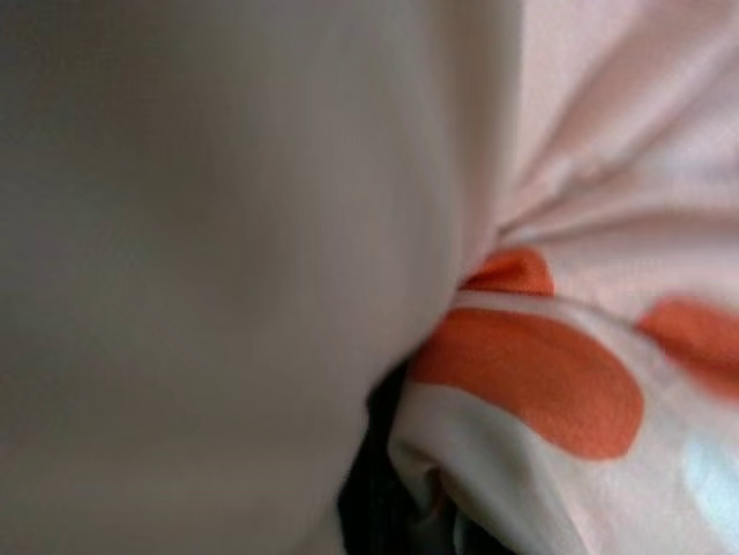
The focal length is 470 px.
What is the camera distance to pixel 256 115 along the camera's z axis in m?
0.087

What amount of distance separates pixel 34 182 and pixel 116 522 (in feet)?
0.202

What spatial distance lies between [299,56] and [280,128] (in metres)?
0.014

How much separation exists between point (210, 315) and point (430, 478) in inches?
1.86

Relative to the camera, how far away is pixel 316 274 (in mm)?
89

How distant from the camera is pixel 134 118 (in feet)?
0.275

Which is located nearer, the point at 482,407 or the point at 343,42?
the point at 482,407

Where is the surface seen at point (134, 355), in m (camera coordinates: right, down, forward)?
(-0.049, 0.017, 0.098)

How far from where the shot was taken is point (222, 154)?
0.087m

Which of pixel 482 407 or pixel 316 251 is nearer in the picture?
pixel 482 407

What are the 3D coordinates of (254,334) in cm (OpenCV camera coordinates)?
(-2.1, 1.1, 8.6)

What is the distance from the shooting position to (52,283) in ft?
0.299

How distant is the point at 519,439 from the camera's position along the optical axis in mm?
65

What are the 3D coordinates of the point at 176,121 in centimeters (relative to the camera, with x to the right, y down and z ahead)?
(-3.5, -2.8, 8.5)

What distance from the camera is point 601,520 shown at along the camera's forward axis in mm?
66

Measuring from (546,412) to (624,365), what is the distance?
0.015 m

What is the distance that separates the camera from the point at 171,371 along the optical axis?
89mm

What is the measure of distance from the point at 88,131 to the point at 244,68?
0.032m

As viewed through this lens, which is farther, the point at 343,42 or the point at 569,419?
the point at 343,42

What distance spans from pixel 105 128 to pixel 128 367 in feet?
0.162

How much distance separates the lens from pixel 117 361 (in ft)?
0.336
